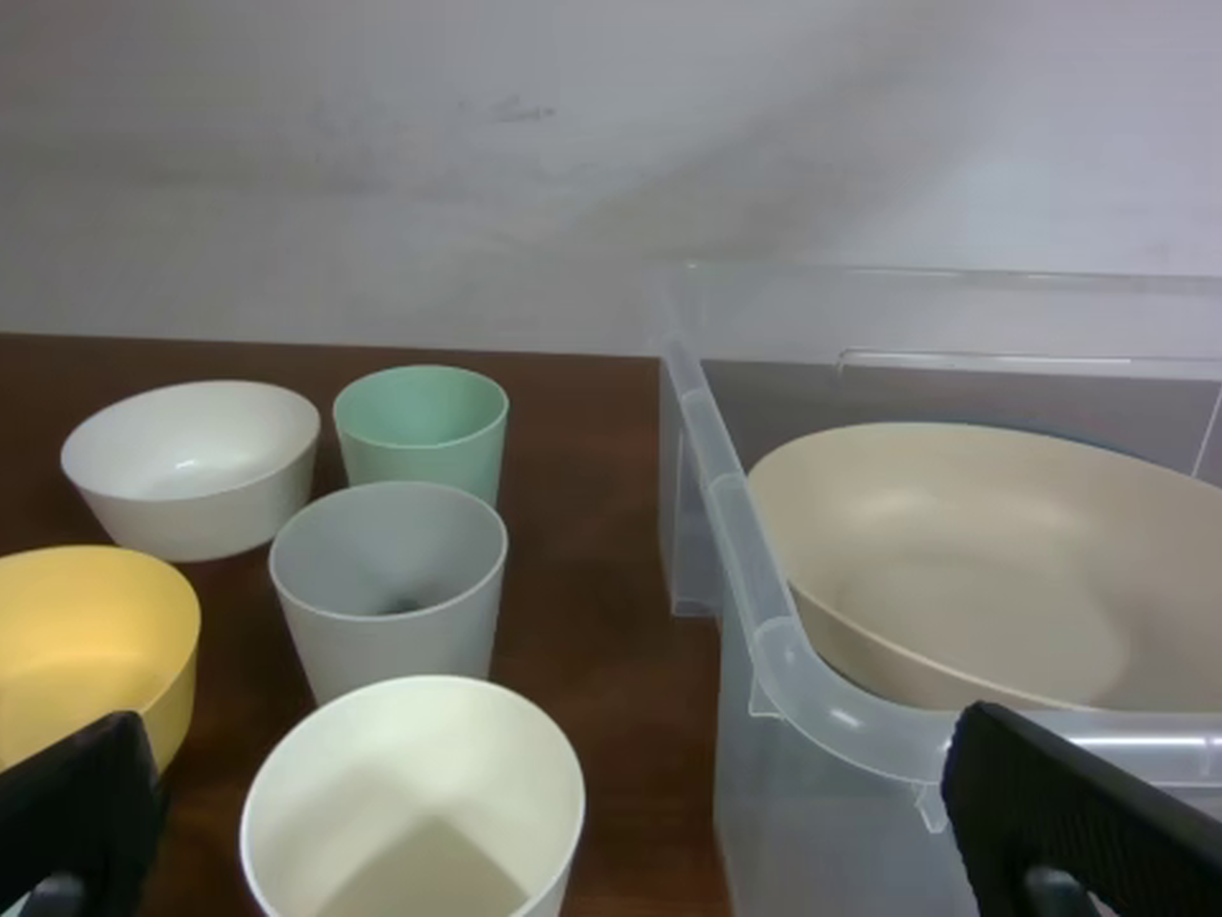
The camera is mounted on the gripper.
breadth of the white bowl at x=189, y=459: 113 mm
larger camera distance the white cup at x=416, y=793 or the beige bowl at x=1027, y=571: the beige bowl
the beige bowl at x=1027, y=571 to the white bowl at x=189, y=459 dist: 422 mm
